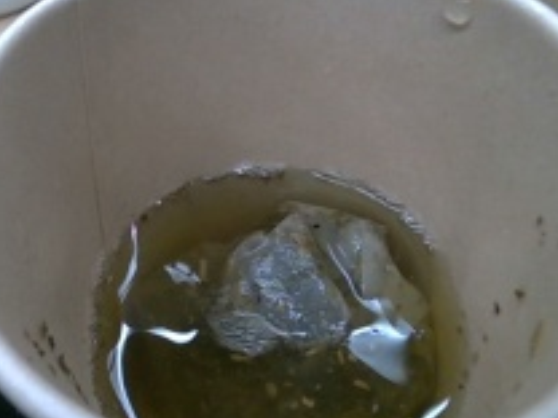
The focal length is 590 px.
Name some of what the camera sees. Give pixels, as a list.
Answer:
- teabag (299, 285)
- paper cup (304, 223)

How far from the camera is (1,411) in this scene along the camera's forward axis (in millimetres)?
65

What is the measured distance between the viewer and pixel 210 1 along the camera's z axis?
9.7 cm

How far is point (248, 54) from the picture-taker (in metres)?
0.108

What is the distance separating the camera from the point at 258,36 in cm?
10.4
